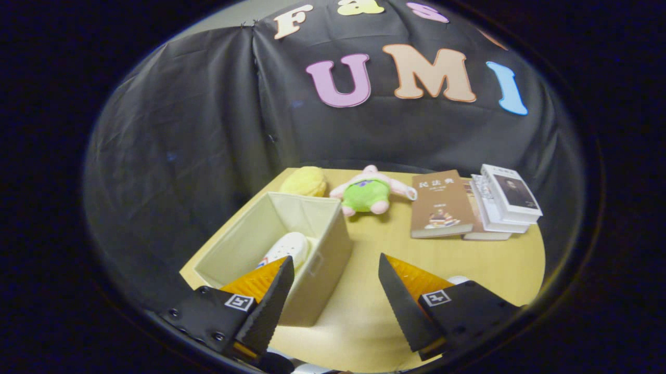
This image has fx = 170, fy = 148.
- point (449, 243) depth estimate: 347 millimeters.
- Euclidean distance point (203, 237) to point (233, 287): 847 millimeters.
- true distance point (283, 77) to point (282, 187): 717 millimeters.
